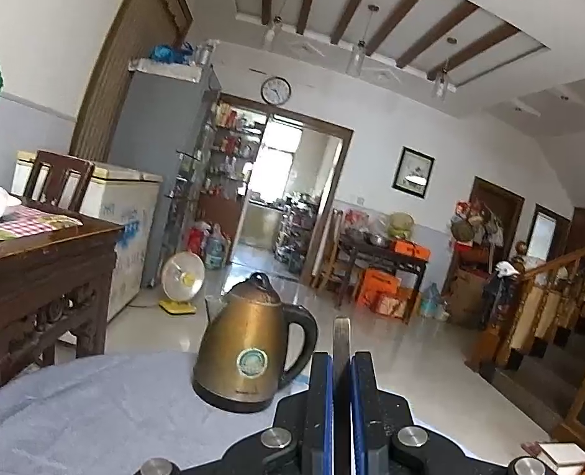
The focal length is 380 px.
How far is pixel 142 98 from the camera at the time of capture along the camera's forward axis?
9.041 feet

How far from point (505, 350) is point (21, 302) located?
131.95 inches

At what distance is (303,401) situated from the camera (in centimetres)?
9.6

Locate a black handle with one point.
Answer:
[307, 335]

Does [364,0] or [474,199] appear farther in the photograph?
[474,199]

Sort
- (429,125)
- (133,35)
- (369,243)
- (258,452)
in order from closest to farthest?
1. (258,452)
2. (133,35)
3. (369,243)
4. (429,125)

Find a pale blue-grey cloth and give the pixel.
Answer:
[74,453]

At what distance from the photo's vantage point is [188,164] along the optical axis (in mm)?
3188

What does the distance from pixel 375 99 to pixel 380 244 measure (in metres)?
1.947

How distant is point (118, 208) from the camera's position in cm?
184.0

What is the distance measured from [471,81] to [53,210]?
4.024 metres

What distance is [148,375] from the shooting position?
24.92 inches

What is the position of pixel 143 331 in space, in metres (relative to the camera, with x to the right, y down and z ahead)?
(-0.918, 0.549, 2.145)

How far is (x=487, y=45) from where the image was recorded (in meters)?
2.731

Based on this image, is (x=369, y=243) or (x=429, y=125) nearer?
(x=369, y=243)

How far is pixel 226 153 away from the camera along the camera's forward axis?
184.29 inches

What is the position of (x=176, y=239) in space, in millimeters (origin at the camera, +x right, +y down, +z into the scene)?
(-1081, 13, 3424)

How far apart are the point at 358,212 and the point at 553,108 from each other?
9.269 feet

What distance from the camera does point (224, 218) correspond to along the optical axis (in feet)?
15.432
